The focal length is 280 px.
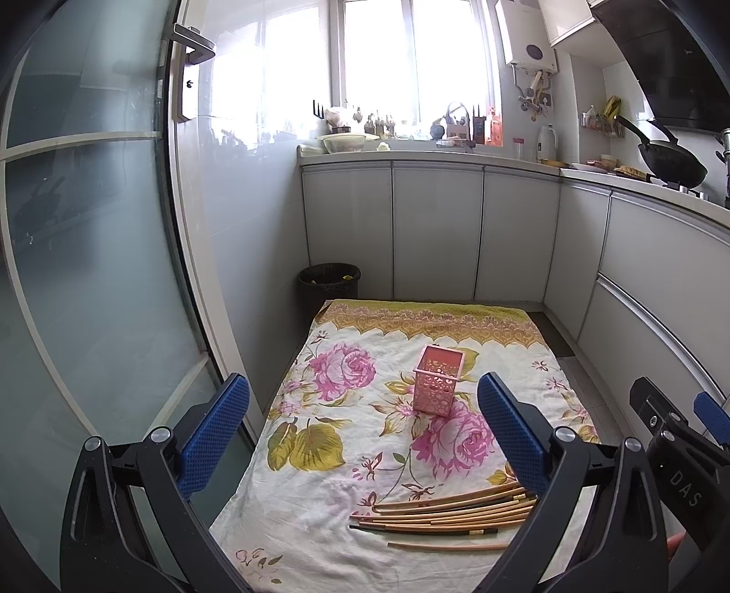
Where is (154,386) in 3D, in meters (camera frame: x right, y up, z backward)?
(-0.293, -0.121, -0.297)

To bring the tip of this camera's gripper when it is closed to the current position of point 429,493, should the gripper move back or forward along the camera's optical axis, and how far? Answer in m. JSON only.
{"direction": "forward", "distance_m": 0.194}

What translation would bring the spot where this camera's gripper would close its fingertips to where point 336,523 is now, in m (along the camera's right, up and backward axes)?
(-0.039, -0.266, -0.157)

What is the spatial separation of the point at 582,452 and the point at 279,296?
1.028 meters

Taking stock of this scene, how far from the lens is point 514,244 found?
1.170 meters

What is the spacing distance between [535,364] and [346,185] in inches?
39.25

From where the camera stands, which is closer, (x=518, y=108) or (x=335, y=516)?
(x=335, y=516)

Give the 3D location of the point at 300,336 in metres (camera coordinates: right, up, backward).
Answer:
(-0.286, -0.169, -1.225)

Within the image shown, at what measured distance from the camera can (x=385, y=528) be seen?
0.273 meters

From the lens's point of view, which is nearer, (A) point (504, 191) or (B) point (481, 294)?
(A) point (504, 191)

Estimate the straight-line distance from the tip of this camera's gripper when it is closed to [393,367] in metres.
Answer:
0.475

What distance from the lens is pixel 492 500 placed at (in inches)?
11.58

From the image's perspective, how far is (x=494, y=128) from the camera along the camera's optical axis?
140.1 centimetres

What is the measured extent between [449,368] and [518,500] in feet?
0.853

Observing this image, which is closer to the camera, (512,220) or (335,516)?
(335,516)

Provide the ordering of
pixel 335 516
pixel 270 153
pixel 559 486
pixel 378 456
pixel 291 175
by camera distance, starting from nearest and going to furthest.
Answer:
pixel 559 486
pixel 335 516
pixel 378 456
pixel 270 153
pixel 291 175

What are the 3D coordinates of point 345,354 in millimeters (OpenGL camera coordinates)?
(-45, -125, -627)

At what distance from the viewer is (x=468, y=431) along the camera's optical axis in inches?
16.68

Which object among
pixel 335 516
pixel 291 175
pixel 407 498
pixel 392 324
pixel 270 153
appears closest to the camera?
pixel 335 516

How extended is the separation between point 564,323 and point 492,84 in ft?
5.027

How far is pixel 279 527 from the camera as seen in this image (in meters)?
0.273

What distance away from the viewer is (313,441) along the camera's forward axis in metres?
0.416

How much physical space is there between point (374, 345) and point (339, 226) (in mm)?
740

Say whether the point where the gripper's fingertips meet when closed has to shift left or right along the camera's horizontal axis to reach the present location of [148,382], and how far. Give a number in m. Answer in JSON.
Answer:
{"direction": "left", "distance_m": 0.295}

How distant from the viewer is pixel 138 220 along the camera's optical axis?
26.7cm

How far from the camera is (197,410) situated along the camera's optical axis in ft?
0.268

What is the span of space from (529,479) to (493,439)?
0.419 m
